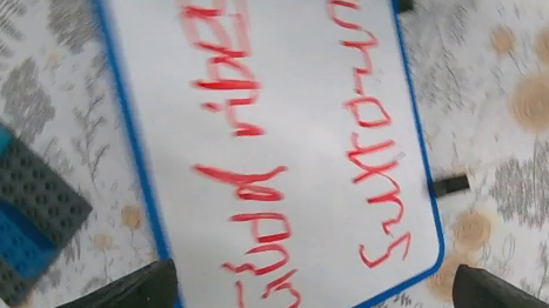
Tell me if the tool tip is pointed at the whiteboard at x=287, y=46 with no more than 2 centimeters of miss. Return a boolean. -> False
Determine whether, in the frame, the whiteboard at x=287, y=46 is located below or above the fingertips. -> Above
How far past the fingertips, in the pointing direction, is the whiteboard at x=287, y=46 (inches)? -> 7.2
